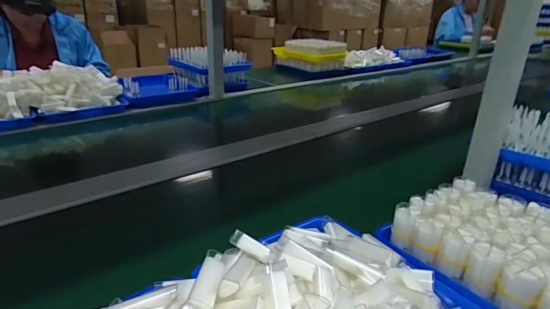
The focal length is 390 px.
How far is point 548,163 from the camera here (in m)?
0.682

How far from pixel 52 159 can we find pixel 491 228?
5.324 ft

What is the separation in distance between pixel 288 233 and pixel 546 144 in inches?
21.21

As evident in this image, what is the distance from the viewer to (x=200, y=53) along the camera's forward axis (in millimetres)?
1501

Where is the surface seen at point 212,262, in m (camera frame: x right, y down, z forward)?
(-0.058, 0.102, 0.362)

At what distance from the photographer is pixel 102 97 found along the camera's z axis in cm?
113.6

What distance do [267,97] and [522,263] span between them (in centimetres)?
145.7

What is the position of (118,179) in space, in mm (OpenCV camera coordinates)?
(-415, 65, 1023)

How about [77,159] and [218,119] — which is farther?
[77,159]

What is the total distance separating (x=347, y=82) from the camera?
185.8 centimetres

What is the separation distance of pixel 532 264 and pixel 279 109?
4.856 ft

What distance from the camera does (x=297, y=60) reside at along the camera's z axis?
1.758 metres

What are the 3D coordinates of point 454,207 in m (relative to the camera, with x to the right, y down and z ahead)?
(0.254, 0.076, 0.547)

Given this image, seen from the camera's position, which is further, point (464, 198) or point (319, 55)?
point (319, 55)

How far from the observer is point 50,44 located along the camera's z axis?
57.12 inches

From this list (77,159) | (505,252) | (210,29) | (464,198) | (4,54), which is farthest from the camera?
(77,159)

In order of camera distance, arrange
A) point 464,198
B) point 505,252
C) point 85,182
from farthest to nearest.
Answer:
point 85,182 → point 464,198 → point 505,252

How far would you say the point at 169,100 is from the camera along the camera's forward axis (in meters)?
1.285

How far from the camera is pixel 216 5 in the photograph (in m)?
1.214

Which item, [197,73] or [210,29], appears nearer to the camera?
[210,29]

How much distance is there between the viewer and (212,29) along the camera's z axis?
1243 mm

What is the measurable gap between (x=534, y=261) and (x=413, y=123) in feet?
5.453

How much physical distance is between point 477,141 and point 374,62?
4.183 ft
